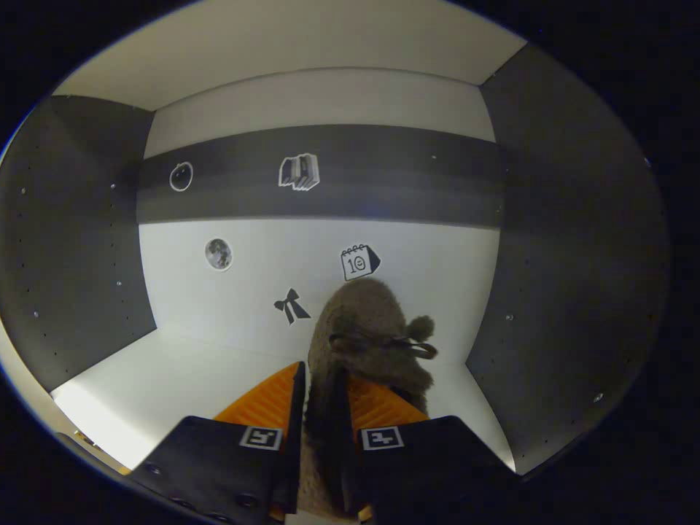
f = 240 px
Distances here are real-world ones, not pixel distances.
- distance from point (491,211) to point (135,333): 21in
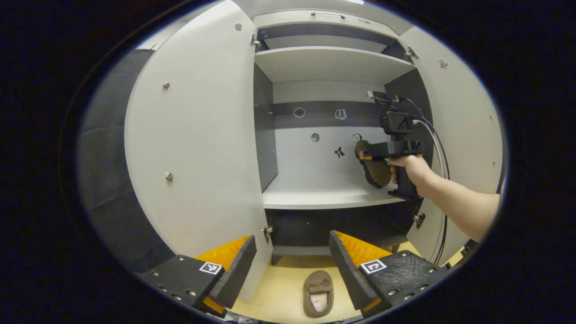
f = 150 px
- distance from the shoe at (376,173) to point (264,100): 16in
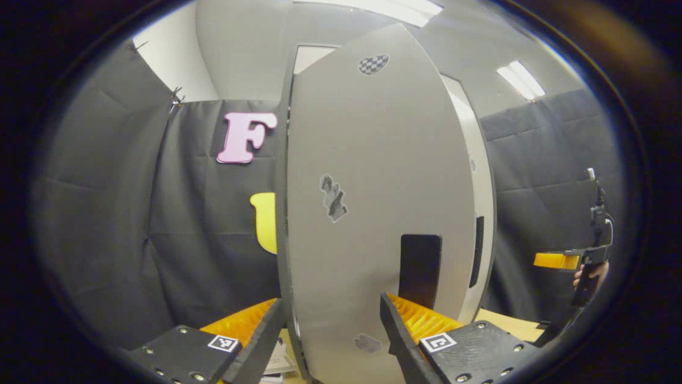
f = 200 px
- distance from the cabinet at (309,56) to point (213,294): 40in
